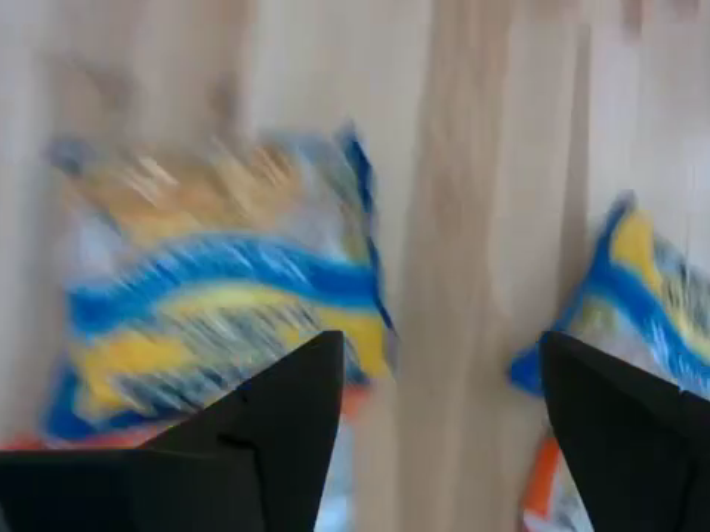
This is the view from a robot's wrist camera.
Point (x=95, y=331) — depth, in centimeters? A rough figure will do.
Roughly 20 centimeters.
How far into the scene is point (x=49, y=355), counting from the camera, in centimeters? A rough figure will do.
I'd estimate 24 centimeters.
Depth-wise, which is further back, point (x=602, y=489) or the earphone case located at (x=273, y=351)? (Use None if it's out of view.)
None
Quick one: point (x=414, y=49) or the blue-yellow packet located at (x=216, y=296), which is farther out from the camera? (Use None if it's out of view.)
It would be point (x=414, y=49).
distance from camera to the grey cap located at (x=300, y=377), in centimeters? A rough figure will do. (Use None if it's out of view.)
None
